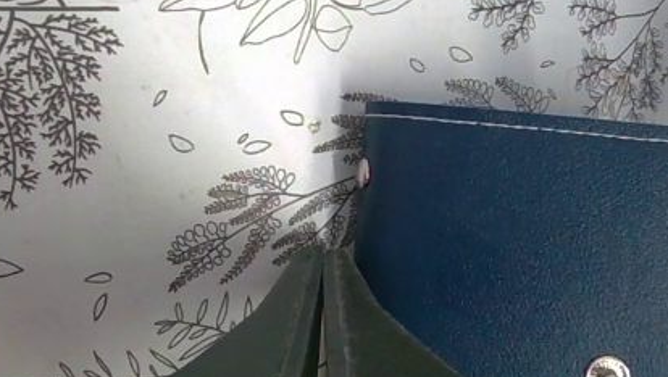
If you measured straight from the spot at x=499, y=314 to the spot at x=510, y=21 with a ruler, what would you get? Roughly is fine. 8 cm
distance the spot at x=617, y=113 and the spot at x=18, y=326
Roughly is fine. 16 cm
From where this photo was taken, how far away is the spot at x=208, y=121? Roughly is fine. 14 cm
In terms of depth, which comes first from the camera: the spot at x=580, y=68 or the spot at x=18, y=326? the spot at x=18, y=326
